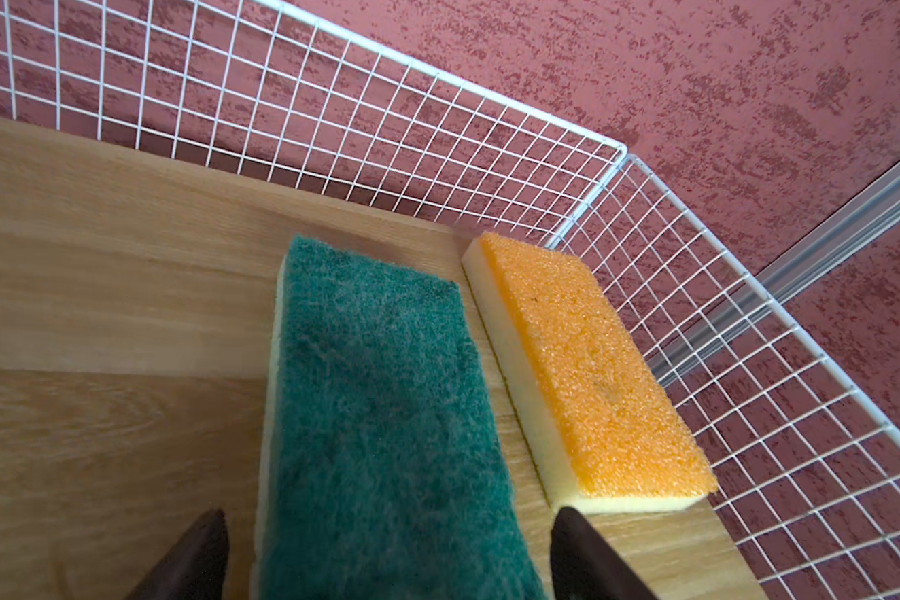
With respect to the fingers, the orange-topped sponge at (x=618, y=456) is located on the right.
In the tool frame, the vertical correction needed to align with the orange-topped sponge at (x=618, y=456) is 3.6 cm down.
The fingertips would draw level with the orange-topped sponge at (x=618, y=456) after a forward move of 5.3 cm.
